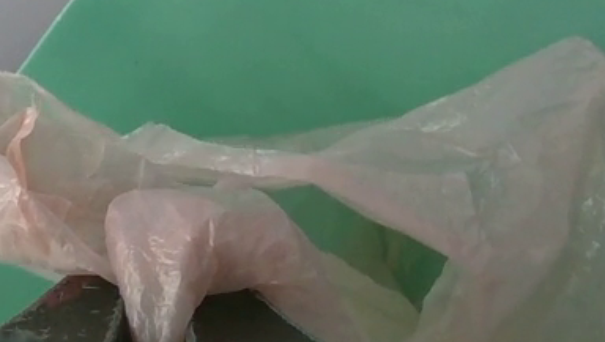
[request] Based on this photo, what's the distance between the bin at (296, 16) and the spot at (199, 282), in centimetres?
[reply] 16.6 centimetres
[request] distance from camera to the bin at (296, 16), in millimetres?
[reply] 237 millimetres
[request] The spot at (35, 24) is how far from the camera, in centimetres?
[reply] 61.4 centimetres
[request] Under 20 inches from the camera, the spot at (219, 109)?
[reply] yep
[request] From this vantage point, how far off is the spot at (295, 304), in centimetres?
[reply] 9.6 centimetres
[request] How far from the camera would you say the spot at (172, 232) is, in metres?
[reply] 0.084 metres
